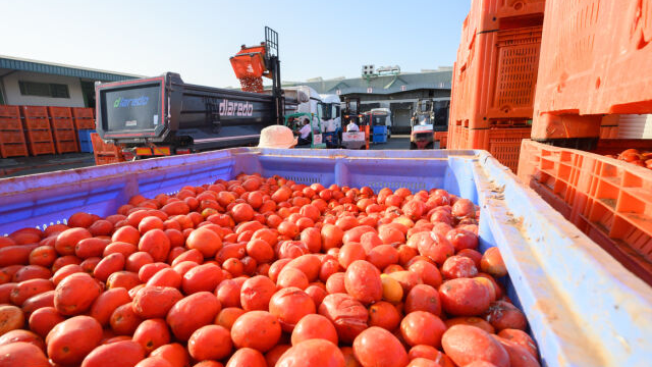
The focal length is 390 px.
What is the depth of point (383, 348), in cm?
213.1
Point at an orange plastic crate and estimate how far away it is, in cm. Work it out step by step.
Position in the image: (497, 77)
Endpoints: (467, 126), (534, 24)
Size in the image = sqrt((534 - 467)^2 + (126 - 24)^2) = 122 px
True size: about 124.5 cm
Depth = focal length * true size / size in the image = 390 * 124.5 / 122 = 398.0 cm
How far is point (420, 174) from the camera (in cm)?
384.3
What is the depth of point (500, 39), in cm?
389.9
